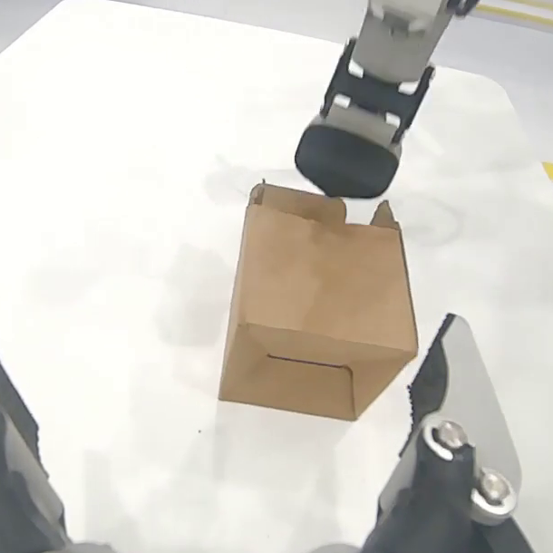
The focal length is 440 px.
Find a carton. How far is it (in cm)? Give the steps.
Pixel: (316, 302)
Edge pixels: (233, 291), (415, 319)
Span in pixels = √((415 − 233)² + (319 − 291)²) = 184 px
Real span ≈ 8.4 cm
Distance from the camera = focal length × real span / span in pixels = 440 × 8.4 / 184 = 20.1 cm
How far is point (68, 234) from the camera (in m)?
0.315
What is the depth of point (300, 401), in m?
0.237
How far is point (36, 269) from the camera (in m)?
0.292
